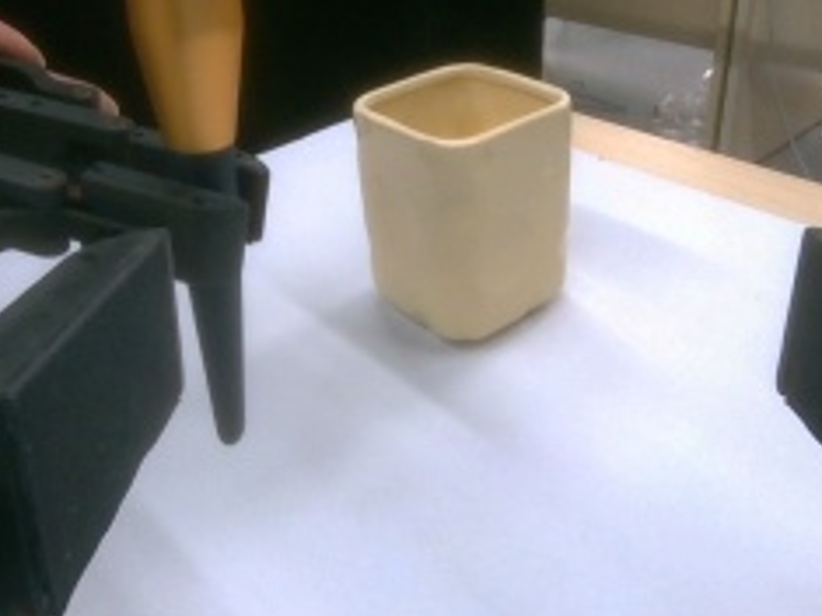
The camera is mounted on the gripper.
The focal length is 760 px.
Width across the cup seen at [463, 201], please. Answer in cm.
I'd say 9.5 centimeters.

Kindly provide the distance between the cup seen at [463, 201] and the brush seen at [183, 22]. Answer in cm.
Looks like 18.0 centimeters.

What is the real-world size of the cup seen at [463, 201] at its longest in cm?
About 14.1 centimeters.

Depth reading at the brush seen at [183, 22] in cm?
Roughly 16.2 centimeters.

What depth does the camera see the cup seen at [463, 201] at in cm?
It's about 32.3 centimeters away.

